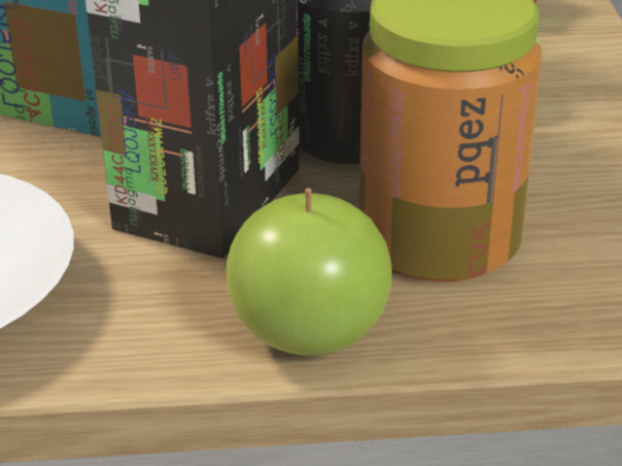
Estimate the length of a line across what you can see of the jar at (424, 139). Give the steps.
True size ≈ 7.6 cm
Endpoints: (360, 138), (531, 141)
Size in pixels = √((531 - 360)² + (141 - 138)²) = 171 px
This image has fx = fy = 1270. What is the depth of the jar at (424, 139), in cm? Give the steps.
Distance from the camera = focal length × true size / size in pixels = 1270 × 7.6 / 171 = 56.4 cm
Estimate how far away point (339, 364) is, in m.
0.539
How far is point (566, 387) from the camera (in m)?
0.534
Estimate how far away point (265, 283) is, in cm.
50.8
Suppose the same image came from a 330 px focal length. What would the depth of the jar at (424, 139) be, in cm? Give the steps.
Distance from the camera = focal length × true size / size in pixels = 330 × 7.6 / 171 = 14.7 cm
